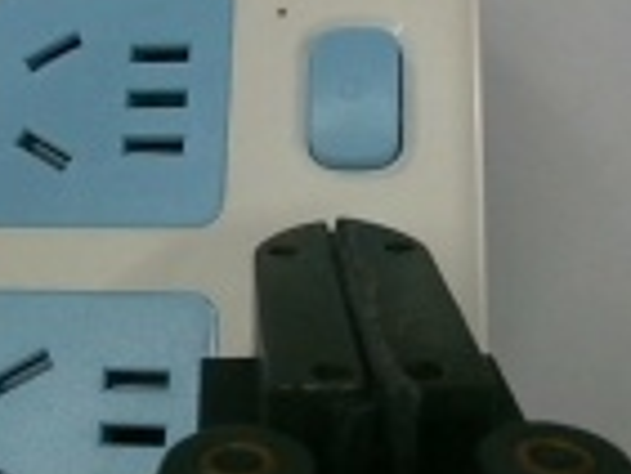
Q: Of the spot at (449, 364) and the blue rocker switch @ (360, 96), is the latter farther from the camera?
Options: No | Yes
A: Yes
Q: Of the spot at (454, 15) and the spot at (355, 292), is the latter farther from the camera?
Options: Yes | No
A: No
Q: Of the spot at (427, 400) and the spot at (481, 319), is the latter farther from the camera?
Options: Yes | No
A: Yes
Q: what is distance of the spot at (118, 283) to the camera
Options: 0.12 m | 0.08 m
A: 0.12 m
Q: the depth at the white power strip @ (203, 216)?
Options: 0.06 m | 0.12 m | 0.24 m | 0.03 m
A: 0.12 m
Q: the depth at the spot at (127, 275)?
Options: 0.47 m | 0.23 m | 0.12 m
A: 0.12 m
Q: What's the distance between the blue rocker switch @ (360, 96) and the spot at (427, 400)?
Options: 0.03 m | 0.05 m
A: 0.05 m
